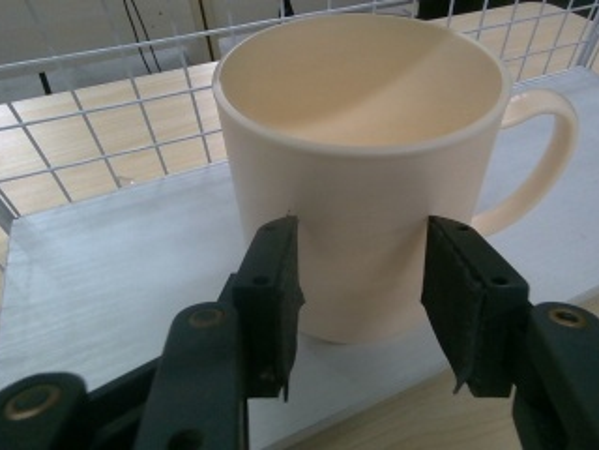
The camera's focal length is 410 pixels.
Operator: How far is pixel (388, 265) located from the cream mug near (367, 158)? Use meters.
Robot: 0.032m
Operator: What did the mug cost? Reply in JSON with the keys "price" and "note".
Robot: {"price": null, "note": "The photo can't show what the mug cost."}
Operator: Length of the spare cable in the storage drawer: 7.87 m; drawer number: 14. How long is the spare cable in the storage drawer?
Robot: The spare cable is 7.87 m long.
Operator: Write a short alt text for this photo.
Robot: Cream mug between black gripper fingers
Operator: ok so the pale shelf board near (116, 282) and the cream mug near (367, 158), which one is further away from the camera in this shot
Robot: The pale shelf board
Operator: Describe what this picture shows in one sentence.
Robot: A plain cream mug with a handle stands on a pale board in front of a wire grid, with two black gripper fingers on either side of it.
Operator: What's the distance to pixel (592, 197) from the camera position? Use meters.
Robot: 0.201m
